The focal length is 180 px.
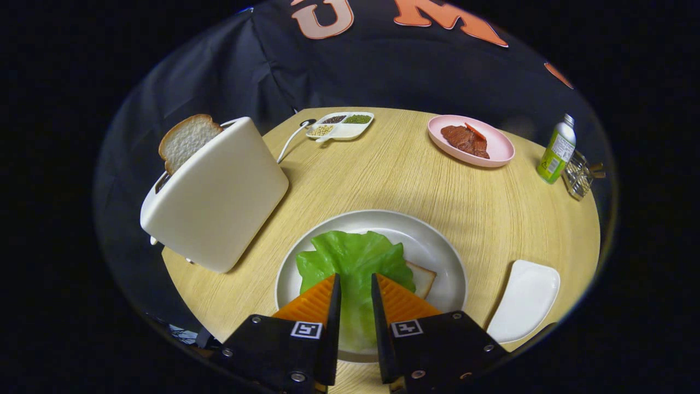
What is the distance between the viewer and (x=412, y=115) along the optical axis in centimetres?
44.7

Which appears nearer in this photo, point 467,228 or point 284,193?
point 467,228

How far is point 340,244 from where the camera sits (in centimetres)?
16.6

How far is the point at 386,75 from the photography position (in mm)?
478

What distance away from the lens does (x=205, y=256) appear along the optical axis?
16.4 centimetres

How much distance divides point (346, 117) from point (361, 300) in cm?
49.1

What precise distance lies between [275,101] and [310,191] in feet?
2.575

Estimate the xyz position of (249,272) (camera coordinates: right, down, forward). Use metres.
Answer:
(-0.154, 0.114, 0.210)

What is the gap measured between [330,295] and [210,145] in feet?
0.694

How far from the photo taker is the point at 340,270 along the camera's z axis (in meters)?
0.149

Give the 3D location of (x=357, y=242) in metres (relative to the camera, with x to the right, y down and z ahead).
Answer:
(0.002, 0.041, 0.167)

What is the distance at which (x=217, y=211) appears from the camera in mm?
172

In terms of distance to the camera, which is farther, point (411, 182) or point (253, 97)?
point (253, 97)

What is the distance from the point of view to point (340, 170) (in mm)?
324

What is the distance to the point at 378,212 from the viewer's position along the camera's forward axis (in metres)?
0.212

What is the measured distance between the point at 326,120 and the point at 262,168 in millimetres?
338

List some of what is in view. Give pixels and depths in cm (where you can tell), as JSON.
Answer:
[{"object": "divided dish", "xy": [342, 127], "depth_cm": 41.8}, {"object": "toaster", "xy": [219, 194], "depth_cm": 17.0}, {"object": "tray", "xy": [525, 298]}, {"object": "green bottle", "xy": [556, 150]}, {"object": "round plate", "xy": [432, 232], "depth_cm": 17.9}, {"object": "bread slice", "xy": [422, 278], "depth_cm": 15.6}]

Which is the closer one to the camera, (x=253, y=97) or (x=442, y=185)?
(x=442, y=185)
